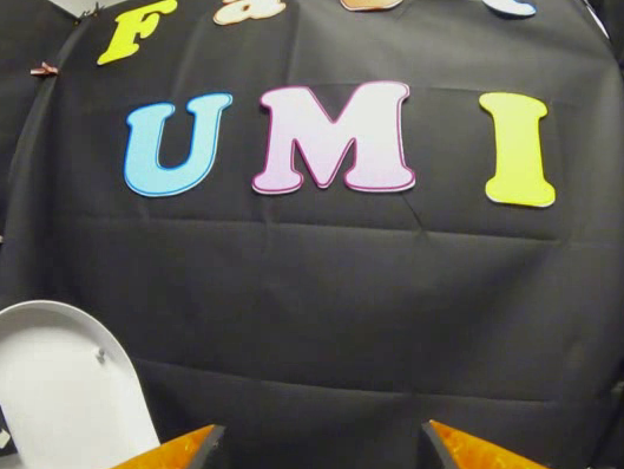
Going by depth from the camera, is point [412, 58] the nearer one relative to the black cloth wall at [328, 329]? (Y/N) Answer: N.
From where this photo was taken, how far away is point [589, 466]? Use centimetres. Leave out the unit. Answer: 55
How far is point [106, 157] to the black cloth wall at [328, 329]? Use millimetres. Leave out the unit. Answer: 905
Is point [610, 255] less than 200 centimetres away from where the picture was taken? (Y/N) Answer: Y.
